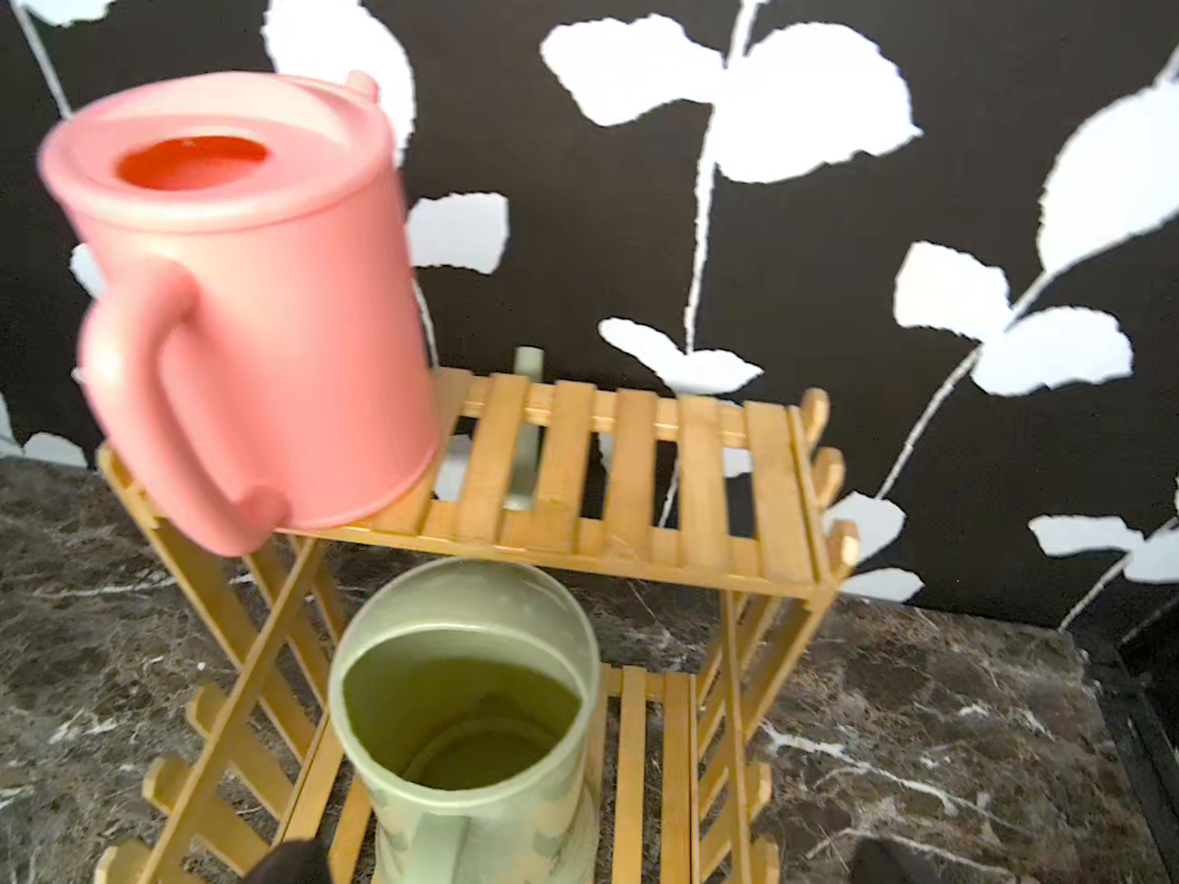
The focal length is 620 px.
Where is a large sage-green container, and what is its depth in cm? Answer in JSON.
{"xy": [468, 819], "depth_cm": 24.1}
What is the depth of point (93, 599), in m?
0.536
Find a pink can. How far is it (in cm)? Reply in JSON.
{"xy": [252, 357], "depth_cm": 18.7}
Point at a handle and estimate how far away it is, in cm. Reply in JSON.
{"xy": [148, 299], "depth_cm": 15.7}
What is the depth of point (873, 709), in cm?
51.7
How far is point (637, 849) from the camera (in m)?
0.421
